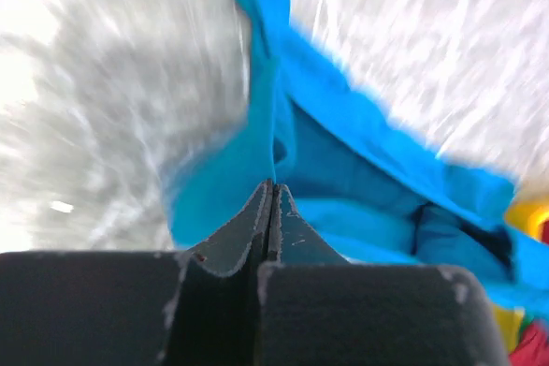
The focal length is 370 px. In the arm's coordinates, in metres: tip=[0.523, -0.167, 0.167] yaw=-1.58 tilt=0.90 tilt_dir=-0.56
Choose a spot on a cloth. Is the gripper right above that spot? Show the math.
Cloth: pixel (314, 136)
Spot straight below the gripper: (171, 143)
Error right in the image ≈ 0.128 m
Error up in the image ≈ -0.001 m
Image right, in the arm's axes = (cos(yaw), sin(yaw)) = (cos(-1.58), sin(-1.58)) = (-0.009, -1.000)
Image up, in the arm's axes = (-sin(yaw), cos(yaw)) = (1.000, -0.009)
Move = error right × image right + error up × image up = 0.128 × (-0.009, -1.000) + (-0.001) × (1.000, -0.009) = (-0.002, -0.128) m
Goal = tip + move = (0.523, -0.167) + (-0.002, -0.128) = (0.521, -0.295) m
Distance to move = √((-0.002)² + (-0.128)²) = 0.128 m
Lined up (within 0.02 m)? 0.128 ≥ 0.02, so no
